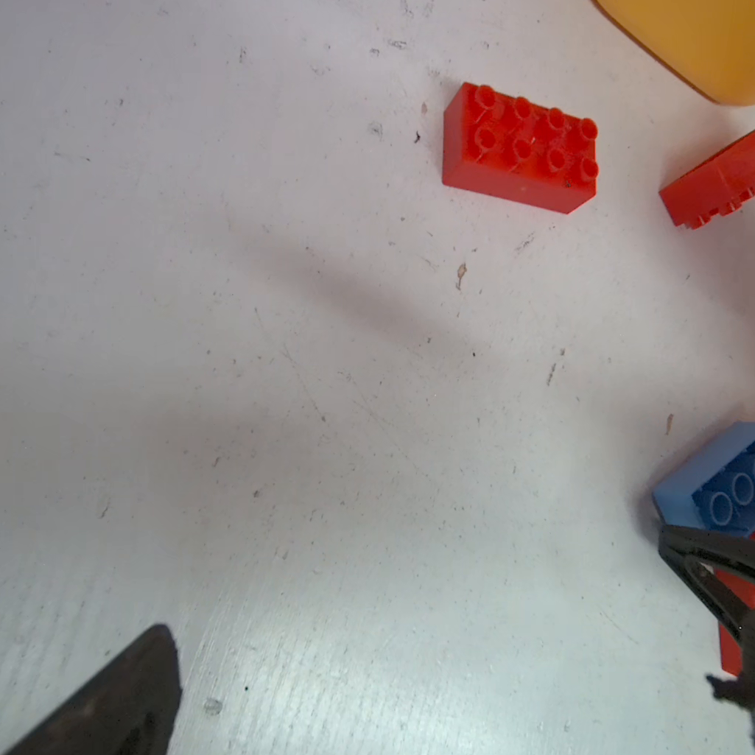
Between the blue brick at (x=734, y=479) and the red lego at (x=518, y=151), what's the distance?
approx. 0.161 m
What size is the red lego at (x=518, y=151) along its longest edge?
approx. 0.066 m
